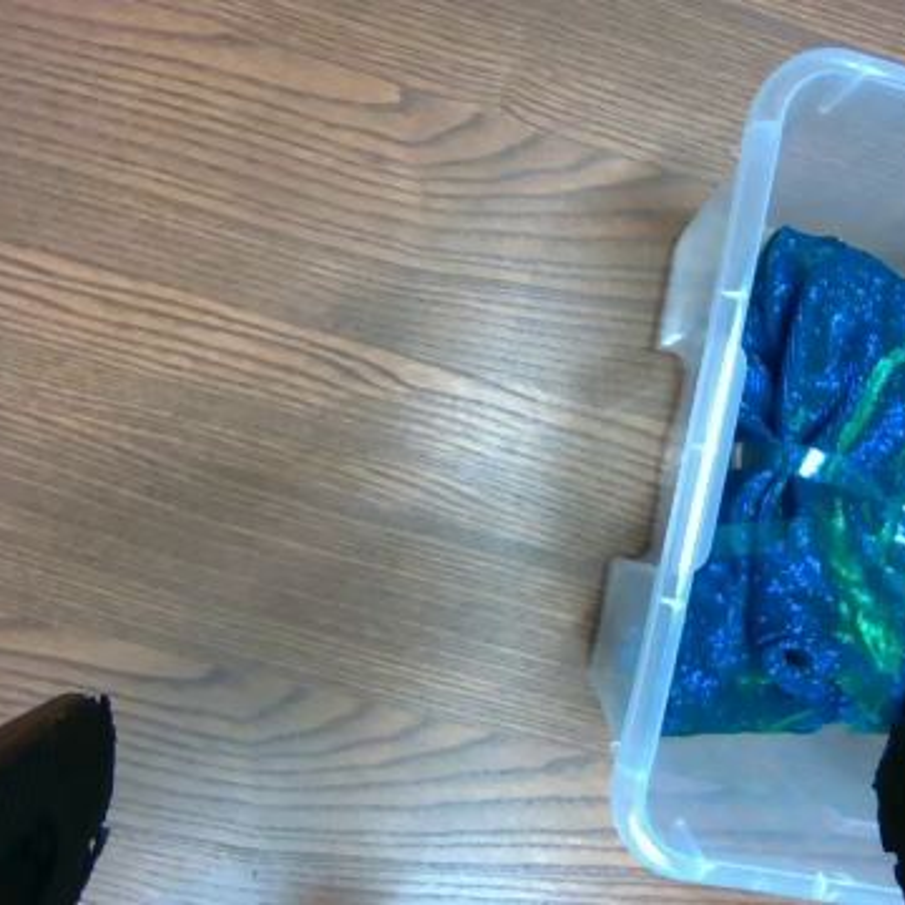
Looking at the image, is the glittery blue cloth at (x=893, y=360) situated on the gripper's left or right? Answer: right
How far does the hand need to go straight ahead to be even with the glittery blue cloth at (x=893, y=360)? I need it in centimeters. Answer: 24.4 cm
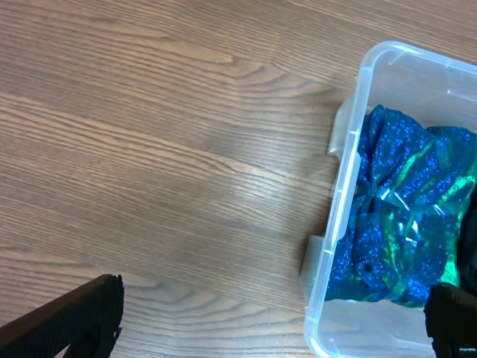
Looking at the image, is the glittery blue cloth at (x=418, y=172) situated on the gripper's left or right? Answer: right
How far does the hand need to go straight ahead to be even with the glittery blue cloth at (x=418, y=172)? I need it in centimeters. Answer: 24.3 cm
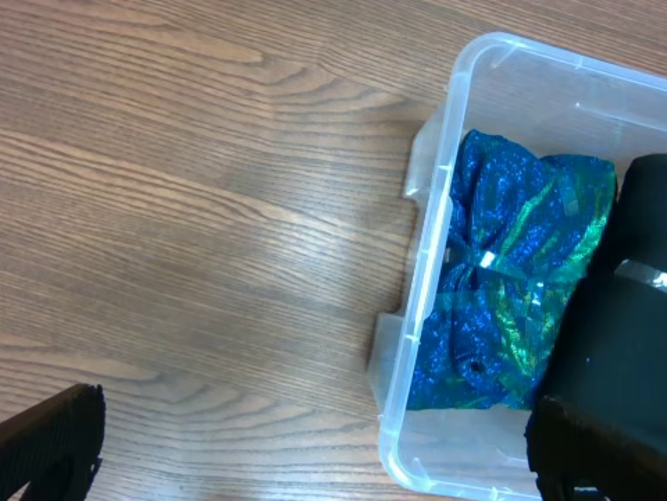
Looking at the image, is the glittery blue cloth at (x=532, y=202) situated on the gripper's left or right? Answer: right
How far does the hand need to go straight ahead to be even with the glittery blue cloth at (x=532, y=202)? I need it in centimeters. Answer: 23.8 cm
